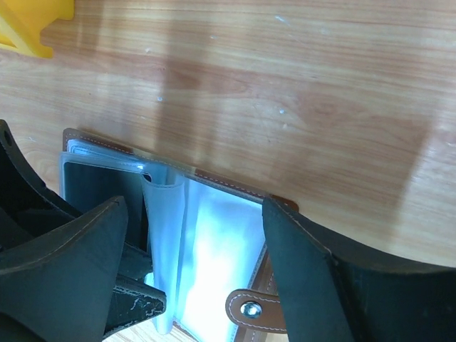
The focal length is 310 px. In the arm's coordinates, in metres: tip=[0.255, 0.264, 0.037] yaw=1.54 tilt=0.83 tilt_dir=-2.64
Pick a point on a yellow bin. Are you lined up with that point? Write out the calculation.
Yellow bin: pixel (10, 21)
Spot straight below the gripper: (206, 195)
Gap right in the image ≈ -0.084 m
Gap up in the image ≈ 0.090 m
Image right, in the arm's axes = (cos(yaw), sin(yaw)) = (cos(1.54), sin(1.54)) = (0.031, 1.000)
Image up, in the arm's axes = (-sin(yaw), cos(yaw)) = (-1.000, 0.031)
Move = gap right * image right + gap up * image up = -0.084 * (0.031, 1.000) + 0.090 * (-1.000, 0.031) = (-0.093, -0.081) m
Target = tip + move = (0.255, 0.264) + (-0.093, -0.081) = (0.162, 0.183) m
Length of the move = sqrt((-0.093)^2 + (-0.081)^2) = 0.123 m
Lined up (within 0.02 m)? 0.123 >= 0.02, so no
